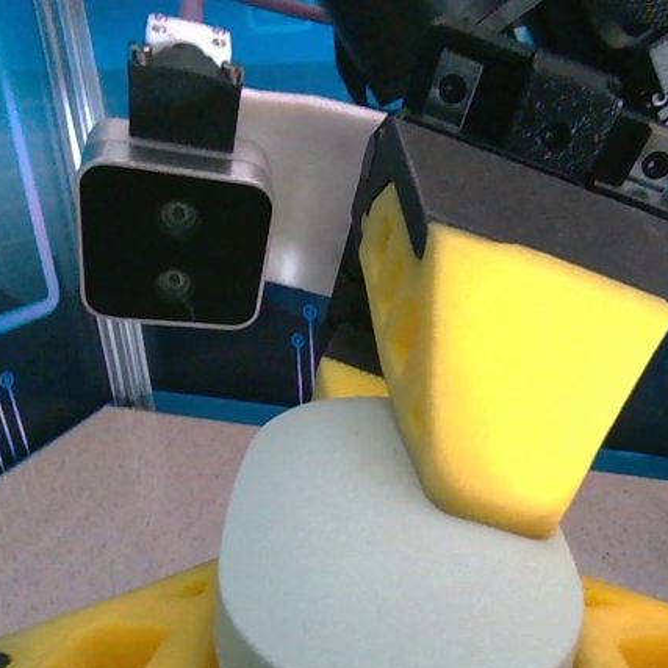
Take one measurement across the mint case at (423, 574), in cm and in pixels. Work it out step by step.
Actual span: about 3.8 cm
Edge pixels: (218, 574), (578, 574)
Apparent span = 578 - 218 = 360 px
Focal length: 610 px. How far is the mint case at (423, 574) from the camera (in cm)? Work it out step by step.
Distance from the camera = focal length * actual span / apparent span = 610 * 3.8 / 360 = 6.4 cm
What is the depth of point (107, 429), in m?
0.745
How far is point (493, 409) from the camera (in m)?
0.071
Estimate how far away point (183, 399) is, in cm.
84.7
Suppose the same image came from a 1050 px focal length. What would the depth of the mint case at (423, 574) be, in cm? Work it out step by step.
Distance from the camera = focal length * actual span / apparent span = 1050 * 3.8 / 360 = 11.1 cm
